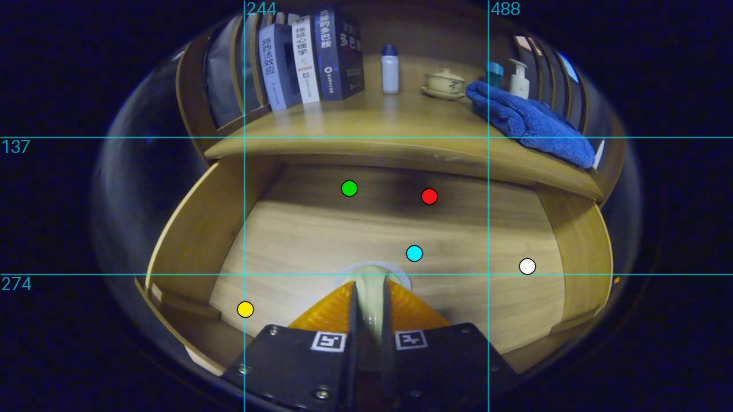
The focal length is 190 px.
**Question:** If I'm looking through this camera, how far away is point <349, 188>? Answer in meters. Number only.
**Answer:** 0.272

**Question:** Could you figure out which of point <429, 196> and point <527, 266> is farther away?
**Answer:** point <429, 196>

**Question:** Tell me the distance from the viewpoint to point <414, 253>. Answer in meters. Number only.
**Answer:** 0.197

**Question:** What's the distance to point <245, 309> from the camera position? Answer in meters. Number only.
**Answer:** 0.153

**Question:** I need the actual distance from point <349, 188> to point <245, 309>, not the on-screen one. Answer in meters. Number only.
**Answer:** 0.238

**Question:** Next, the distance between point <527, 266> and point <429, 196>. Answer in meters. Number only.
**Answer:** 0.177

